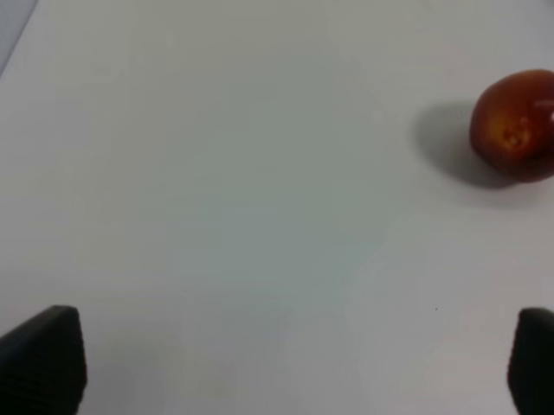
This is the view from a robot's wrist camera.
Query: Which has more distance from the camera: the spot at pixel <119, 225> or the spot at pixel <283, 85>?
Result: The spot at pixel <283, 85>.
